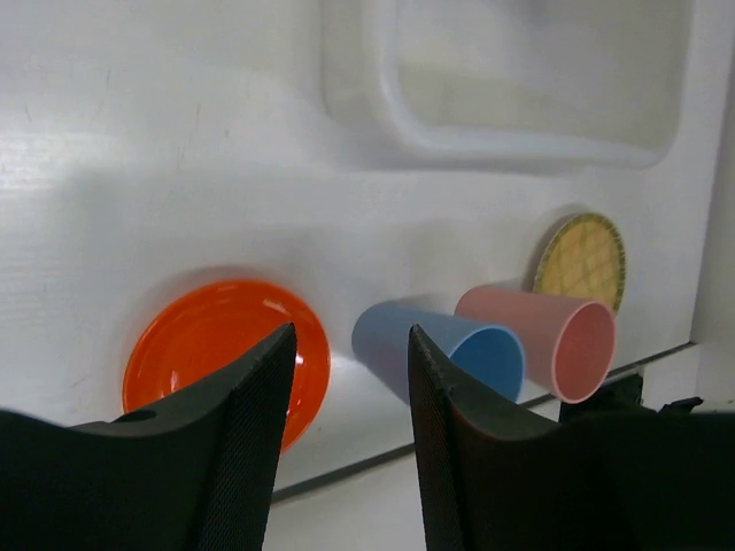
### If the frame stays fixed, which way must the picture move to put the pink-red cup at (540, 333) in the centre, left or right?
left

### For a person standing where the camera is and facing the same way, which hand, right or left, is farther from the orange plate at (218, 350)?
right

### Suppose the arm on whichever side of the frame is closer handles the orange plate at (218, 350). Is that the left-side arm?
yes

